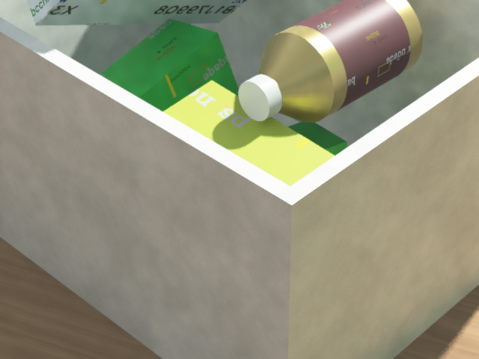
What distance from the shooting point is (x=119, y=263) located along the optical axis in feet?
2.812

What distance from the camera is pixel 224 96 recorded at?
2.794 ft

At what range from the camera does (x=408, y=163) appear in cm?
75.7

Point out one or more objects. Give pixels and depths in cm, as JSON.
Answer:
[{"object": "bottle", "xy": [333, 60], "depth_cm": 82.8}]

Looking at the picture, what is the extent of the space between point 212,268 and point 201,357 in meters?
0.095

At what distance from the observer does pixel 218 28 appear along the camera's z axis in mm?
1125

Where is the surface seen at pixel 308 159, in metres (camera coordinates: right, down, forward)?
(0.047, -0.013, 0.804)

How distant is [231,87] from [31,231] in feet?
0.662

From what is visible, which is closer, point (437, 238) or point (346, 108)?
point (437, 238)

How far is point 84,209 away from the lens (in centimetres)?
85.6

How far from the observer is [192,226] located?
29.97 inches

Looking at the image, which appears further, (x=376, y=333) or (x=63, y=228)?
(x=63, y=228)

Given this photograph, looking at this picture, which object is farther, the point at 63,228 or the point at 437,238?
the point at 63,228

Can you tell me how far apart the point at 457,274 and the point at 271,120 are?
0.632 ft

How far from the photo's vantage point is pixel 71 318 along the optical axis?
2.991 feet

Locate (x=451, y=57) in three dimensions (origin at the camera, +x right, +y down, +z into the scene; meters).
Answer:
(0.166, -0.096, 0.930)

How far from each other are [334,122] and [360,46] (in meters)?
0.228

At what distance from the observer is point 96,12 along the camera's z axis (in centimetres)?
92.7
